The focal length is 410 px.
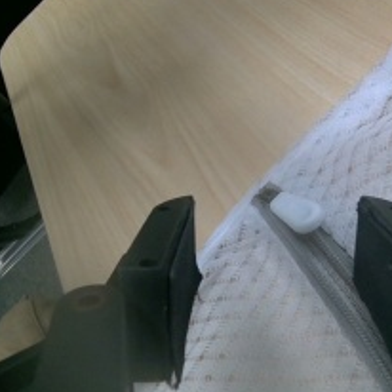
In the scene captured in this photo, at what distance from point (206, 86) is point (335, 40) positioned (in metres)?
0.062

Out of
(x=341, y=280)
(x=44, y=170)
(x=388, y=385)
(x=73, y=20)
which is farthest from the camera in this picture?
(x=73, y=20)

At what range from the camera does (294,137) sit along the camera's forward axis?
152mm

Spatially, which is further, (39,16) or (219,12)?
(39,16)

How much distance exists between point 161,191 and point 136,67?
91 mm

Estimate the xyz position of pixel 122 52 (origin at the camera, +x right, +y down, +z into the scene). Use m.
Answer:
(-0.043, -0.085, 0.252)

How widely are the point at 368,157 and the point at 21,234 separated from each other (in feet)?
4.780

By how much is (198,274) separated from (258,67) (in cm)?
10.0

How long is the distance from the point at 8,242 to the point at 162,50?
1395mm

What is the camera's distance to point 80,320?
6.7 cm

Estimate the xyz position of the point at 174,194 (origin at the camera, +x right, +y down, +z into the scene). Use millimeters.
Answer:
(-9, 0, 175)

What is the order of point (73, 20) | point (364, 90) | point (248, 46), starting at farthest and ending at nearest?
point (73, 20) > point (248, 46) > point (364, 90)

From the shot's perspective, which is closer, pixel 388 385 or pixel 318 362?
pixel 388 385

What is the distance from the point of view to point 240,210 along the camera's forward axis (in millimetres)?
149

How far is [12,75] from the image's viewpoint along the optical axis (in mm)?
329

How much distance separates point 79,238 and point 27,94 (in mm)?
148

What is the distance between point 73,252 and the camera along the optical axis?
0.196 meters

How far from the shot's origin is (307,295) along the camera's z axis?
122mm

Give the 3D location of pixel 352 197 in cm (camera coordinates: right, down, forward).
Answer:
(5.0, 0.0, 12.7)

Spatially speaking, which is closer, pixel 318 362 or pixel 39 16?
pixel 318 362

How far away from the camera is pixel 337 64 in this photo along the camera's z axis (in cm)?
15.6

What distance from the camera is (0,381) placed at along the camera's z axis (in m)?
0.066

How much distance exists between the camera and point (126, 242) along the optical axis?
17.9 centimetres
